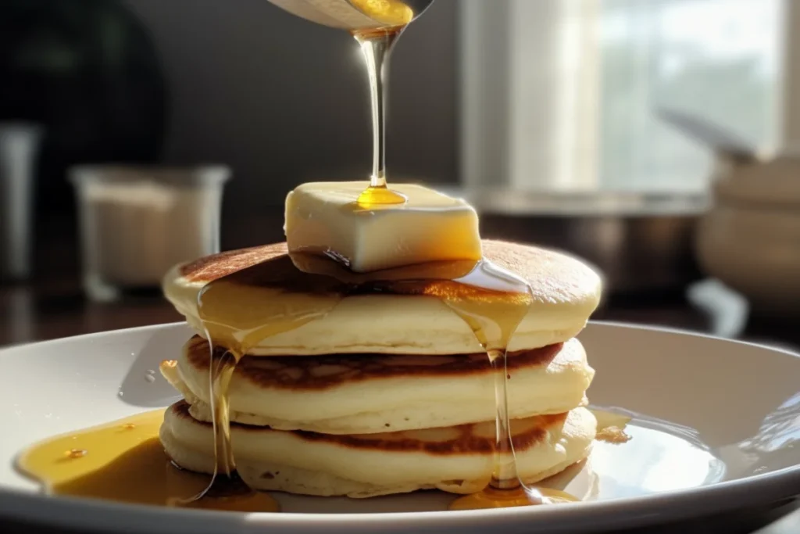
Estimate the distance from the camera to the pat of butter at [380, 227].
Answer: It's about 35 cm away.
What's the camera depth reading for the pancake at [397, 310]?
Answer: Approximately 34 cm.
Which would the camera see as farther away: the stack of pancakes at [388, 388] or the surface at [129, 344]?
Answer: It would be the surface at [129, 344].
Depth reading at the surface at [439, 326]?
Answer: Around 34 cm.
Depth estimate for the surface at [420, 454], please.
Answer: It's about 35 cm away.
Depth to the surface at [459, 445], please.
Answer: Somewhere near 35 cm.
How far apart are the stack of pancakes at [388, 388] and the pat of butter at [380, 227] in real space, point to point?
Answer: My estimate is 4 cm.
